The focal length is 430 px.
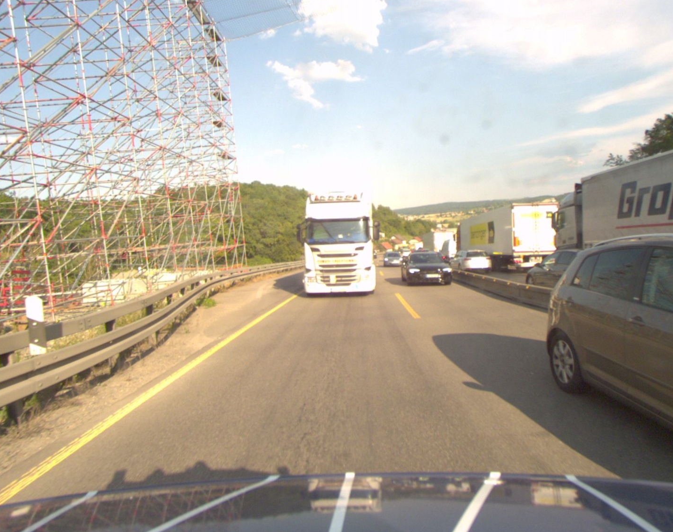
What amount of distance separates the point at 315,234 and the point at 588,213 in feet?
33.3

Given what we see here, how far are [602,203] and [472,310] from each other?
7.38 m

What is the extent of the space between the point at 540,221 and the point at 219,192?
18.3 meters

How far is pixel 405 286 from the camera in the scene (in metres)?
18.9

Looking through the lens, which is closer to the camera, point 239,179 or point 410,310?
point 410,310

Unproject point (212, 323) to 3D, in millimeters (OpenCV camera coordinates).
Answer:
(-3056, 1414, 10746)

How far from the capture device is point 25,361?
13.4 ft

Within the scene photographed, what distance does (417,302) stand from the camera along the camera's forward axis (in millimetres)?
13397

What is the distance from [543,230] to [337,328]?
1837cm

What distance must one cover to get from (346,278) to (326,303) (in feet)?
3.51

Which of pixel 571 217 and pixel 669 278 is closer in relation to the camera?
pixel 669 278

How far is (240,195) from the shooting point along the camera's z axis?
3021 cm

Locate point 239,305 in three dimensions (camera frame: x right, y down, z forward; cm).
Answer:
(-322, 130, 1441)

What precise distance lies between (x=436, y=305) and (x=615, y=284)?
30.0 feet

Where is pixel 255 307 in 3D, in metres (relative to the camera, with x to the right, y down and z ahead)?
(-2.52, 1.30, 13.59)

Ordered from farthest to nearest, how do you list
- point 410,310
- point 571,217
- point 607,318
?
point 571,217 > point 410,310 > point 607,318

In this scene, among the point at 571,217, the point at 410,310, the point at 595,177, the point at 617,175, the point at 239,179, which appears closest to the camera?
the point at 410,310

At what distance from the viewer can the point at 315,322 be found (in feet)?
33.9

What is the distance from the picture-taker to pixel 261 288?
21.0 m

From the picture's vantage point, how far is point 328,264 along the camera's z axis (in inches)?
566

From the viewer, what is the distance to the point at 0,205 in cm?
1505

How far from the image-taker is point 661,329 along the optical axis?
301 cm

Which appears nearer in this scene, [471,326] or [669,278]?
[669,278]
